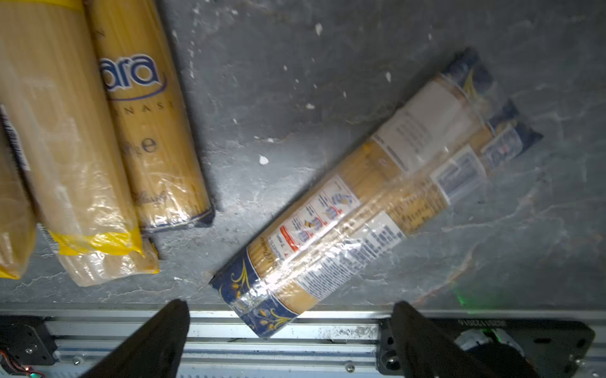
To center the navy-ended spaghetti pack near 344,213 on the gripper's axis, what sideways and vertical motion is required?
Translate 0.043 metres to the right and 0.000 metres up.
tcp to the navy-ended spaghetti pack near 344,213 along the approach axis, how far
0.073 metres forward.
